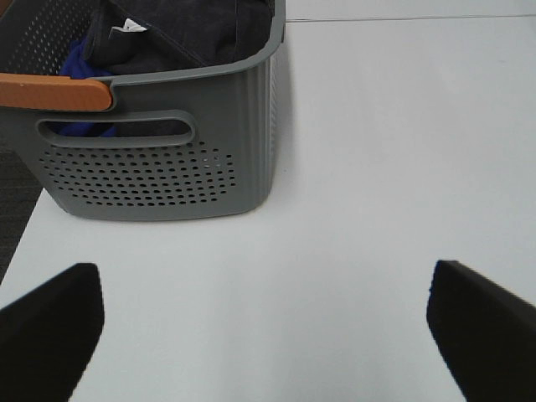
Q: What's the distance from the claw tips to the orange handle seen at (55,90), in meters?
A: ~0.241m
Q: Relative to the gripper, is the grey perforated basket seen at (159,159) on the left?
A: Yes
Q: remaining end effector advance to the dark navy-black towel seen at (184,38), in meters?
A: ~0.365m
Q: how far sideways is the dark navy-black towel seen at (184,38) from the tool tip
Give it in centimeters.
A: Left 8.1cm
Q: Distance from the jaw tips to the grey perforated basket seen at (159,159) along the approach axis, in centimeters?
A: ~23.8cm
